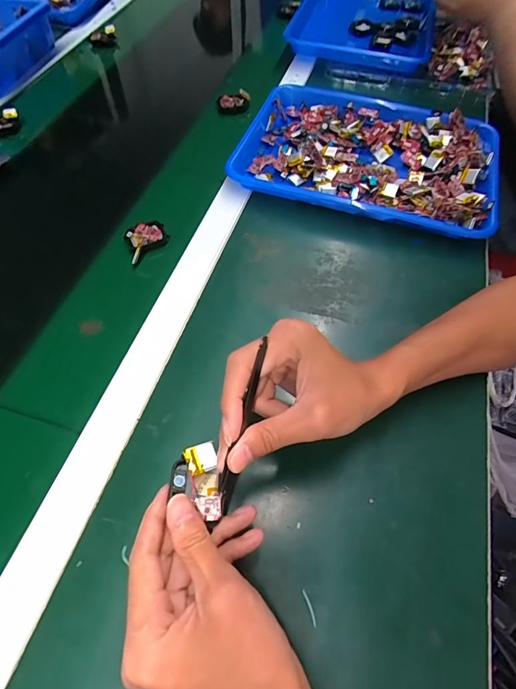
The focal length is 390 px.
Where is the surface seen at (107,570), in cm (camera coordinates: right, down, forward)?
(-10.9, 16.3, 28.1)

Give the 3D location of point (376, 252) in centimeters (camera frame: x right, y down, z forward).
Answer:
(14.2, -11.0, 46.4)

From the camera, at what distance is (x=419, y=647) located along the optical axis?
261 mm

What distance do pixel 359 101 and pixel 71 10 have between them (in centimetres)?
62.3

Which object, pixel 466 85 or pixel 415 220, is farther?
pixel 466 85

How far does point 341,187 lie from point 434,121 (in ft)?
0.65

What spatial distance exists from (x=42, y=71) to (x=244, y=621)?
0.88m

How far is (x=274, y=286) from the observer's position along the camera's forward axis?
0.43 m

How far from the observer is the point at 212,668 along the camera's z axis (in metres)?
0.20

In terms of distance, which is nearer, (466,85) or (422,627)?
(422,627)

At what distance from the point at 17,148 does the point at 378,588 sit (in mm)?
725

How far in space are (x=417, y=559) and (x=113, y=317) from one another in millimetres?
353

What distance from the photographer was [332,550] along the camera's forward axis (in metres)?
0.29

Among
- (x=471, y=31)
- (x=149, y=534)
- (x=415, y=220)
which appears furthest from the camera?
(x=471, y=31)

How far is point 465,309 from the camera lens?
1.133 feet

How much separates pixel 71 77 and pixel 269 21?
4.428 ft

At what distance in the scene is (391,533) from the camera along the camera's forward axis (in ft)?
0.97

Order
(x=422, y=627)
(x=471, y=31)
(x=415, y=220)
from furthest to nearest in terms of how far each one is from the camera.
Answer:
(x=471, y=31) → (x=415, y=220) → (x=422, y=627)

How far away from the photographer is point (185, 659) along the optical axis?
19.4 cm

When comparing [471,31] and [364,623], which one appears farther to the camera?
[471,31]

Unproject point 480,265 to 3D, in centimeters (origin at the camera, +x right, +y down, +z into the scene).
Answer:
(25.2, -8.9, 43.8)

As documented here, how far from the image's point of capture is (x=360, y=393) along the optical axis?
26.5cm

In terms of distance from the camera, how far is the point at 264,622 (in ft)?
0.68
